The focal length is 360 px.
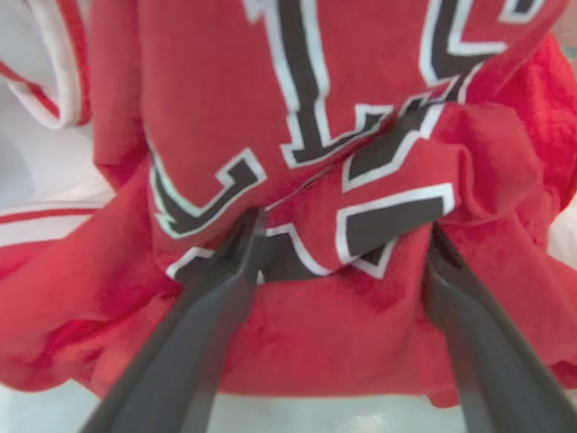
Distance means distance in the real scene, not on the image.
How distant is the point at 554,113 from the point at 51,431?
21.3 cm

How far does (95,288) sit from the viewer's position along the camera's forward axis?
0.09 meters

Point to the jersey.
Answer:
(369, 60)

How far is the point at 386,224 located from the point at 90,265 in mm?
71

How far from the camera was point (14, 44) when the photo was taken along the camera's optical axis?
0.07m

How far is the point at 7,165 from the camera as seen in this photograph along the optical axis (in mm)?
109

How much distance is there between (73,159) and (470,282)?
124 millimetres

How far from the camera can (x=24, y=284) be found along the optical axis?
0.09 metres

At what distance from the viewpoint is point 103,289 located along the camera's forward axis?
0.302 feet

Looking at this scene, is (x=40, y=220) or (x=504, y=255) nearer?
(x=504, y=255)

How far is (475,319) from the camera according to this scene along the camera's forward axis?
6.7 centimetres

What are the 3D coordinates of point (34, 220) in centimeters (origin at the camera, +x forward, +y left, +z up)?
(11.6, 7.8, -0.1)

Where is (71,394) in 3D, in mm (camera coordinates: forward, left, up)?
(141, 81, -66)

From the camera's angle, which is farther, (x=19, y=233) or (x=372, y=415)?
(x=372, y=415)

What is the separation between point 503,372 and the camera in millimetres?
59

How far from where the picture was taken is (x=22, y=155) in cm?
11.0

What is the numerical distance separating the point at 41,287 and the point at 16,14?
0.06 m

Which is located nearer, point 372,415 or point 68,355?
point 68,355
